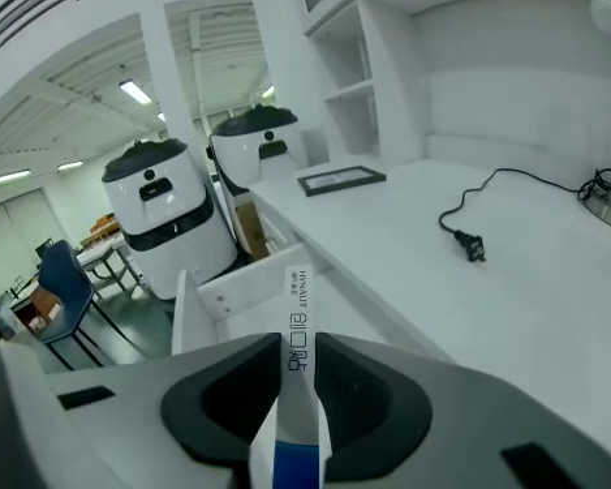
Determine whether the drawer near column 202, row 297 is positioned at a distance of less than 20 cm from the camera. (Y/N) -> N
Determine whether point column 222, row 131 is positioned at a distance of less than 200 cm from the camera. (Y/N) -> Y
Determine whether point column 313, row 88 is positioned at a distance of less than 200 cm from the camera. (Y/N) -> Y
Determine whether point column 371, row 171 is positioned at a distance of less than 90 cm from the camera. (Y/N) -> Y
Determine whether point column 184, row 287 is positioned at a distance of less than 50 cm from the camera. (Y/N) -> Y
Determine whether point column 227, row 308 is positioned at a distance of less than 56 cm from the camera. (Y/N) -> Y
